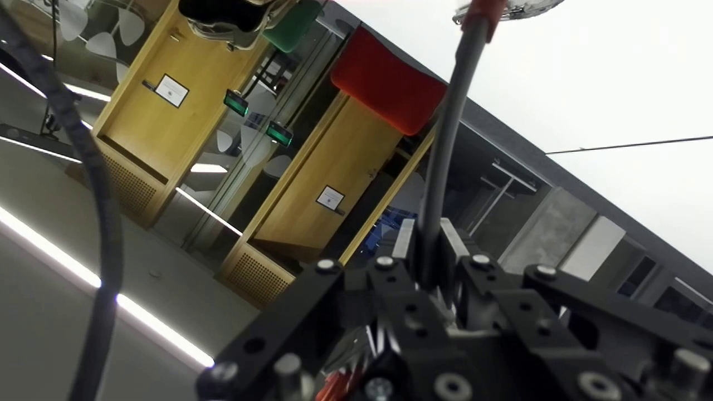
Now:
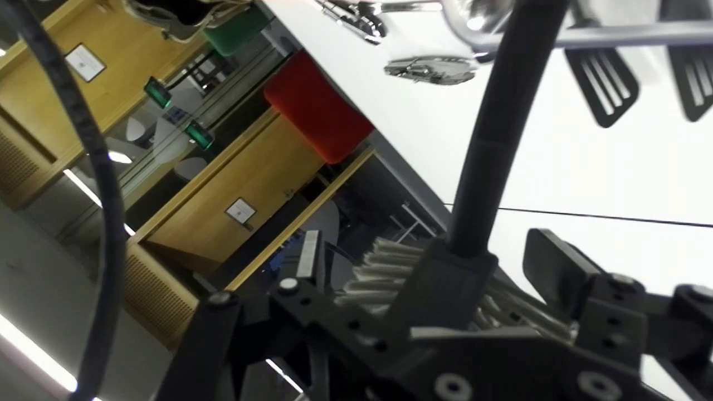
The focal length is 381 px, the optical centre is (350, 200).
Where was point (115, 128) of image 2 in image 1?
[207, 143]
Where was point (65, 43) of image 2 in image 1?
[153, 77]
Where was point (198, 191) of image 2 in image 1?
[289, 187]
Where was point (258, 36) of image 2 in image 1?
[314, 25]
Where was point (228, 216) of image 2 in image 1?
[319, 205]
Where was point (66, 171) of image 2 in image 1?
[177, 189]
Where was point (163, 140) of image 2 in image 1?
[249, 145]
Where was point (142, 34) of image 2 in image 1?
[211, 52]
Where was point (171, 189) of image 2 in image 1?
[266, 189]
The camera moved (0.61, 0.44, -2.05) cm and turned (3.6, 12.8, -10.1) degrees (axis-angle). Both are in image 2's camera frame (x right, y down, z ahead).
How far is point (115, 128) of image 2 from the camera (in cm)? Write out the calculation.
Match in image 1: (207, 143)
Lens distortion: small
Corrected for the turn = (207, 143) rotated by (-3.6, -12.8, 10.1) degrees = (114, 127)
Shift in x = 114 − 115 = -1 px, too small to triangulate
Depth by eye ≈ 374.3 cm
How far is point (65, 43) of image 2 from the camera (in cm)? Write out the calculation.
Match in image 1: (153, 77)
Lens distortion: small
Corrected for the turn = (153, 77) rotated by (-3.6, -12.8, 10.1) degrees = (63, 42)
Shift in x = 63 − 65 = -2 px, too small to triangulate
Depth by eye ≈ 361.0 cm
